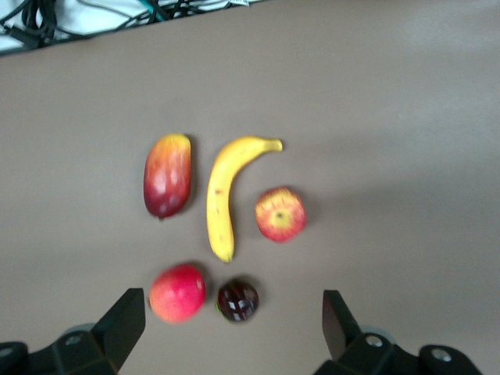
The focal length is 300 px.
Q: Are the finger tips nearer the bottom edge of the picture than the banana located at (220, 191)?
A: Yes.
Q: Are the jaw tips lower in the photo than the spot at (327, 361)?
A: No.
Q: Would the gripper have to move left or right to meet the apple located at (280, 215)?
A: Right, as far as I can tell.
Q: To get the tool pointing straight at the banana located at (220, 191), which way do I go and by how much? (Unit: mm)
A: That's 34 mm left and 40 mm up.
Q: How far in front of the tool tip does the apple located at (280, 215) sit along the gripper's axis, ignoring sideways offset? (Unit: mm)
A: Around 224 mm to go.
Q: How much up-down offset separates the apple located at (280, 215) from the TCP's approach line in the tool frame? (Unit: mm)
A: 12 mm up.
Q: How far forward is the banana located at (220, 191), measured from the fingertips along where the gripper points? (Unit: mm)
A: 255 mm forward.
